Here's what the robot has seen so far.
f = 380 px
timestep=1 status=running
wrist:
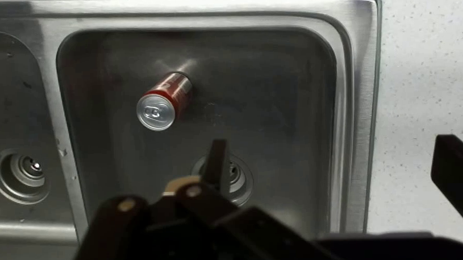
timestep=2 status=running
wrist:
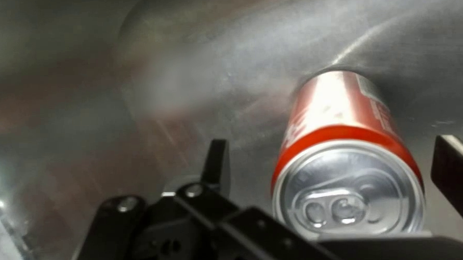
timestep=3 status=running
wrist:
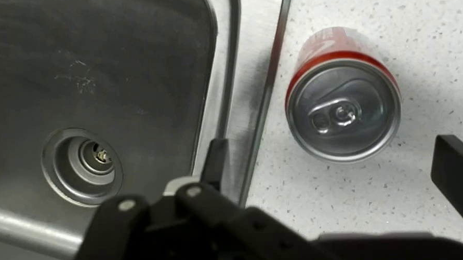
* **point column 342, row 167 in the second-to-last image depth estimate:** 0.133 metres.
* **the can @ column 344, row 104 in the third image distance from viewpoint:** 0.175 metres.
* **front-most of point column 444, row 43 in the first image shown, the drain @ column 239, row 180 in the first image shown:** Point column 444, row 43 in the first image shown.
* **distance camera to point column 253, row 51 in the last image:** 0.278 metres.
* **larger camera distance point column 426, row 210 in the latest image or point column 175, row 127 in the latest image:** Point column 175, row 127 in the latest image.
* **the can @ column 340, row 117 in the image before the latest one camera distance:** 0.146 metres.
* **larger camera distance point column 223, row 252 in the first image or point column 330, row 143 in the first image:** Point column 330, row 143 in the first image.
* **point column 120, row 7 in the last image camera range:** 0.421 metres.
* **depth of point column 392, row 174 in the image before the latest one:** 0.129 metres.
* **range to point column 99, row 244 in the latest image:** 0.095 metres.
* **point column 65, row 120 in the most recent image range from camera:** 0.499 metres.
